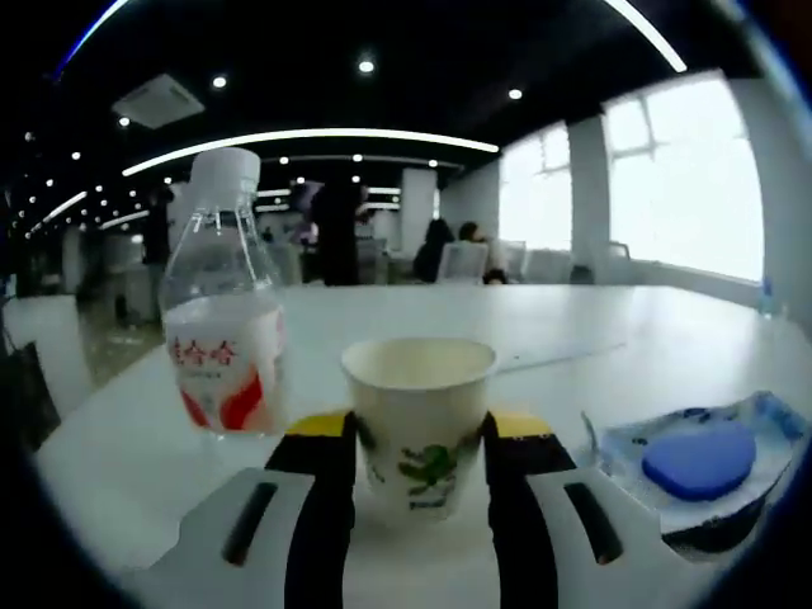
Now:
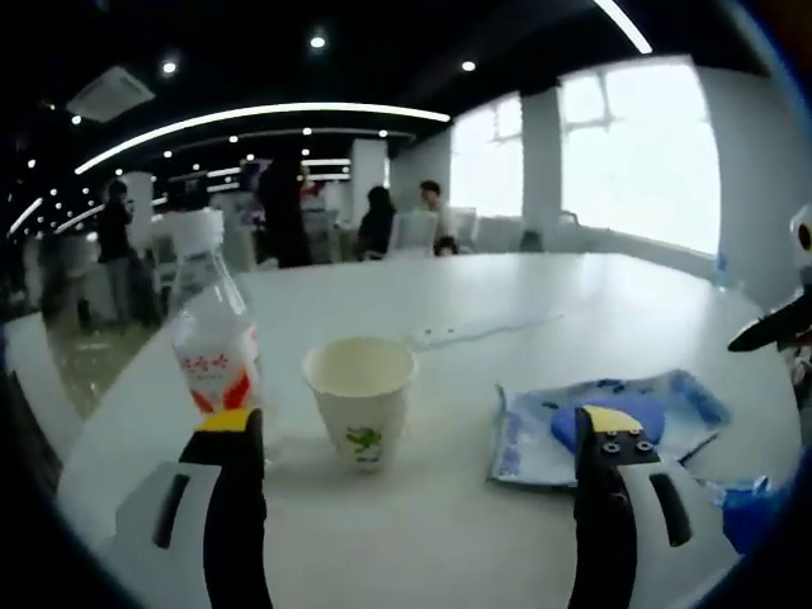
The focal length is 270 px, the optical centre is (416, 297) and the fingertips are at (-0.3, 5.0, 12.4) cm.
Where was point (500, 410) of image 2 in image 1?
[590, 448]
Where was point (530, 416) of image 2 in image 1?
[621, 455]
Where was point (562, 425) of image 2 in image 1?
[659, 464]
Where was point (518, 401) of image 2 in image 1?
[608, 437]
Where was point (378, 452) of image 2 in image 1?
[447, 490]
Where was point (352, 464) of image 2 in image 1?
[402, 514]
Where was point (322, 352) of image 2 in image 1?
[375, 346]
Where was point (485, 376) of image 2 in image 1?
[551, 406]
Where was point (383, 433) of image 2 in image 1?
[458, 460]
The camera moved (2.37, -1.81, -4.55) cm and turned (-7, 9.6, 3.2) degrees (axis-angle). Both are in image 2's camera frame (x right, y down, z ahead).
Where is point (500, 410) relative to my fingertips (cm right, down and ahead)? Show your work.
Match in image 1: (590, 448)
Lens distortion: too large to triangulate
Depth by eye ≈ 20.6 cm
Right of the camera ≈ 7.1 cm
Down from the camera ≈ 9.5 cm
Offset = (right, down, depth) − fingertips = (7.1, 9.5, 20.6) − (-0.3, 5.0, 12.4) = (7.4, 4.5, 8.2) cm
Is that point where the fingertips would close? no
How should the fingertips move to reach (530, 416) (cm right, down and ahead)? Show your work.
Match in image 1: (621, 455)
Lens distortion: too large to triangulate
Depth by eye ≈ 19.2 cm
Right of the camera ≈ 9.4 cm
Down from the camera ≈ 9.8 cm
Offset = (right, down, depth) − fingertips = (9.4, 9.8, 19.2) − (-0.3, 5.0, 12.4) = (9.7, 4.8, 6.8) cm
Is that point where the fingertips would close? no
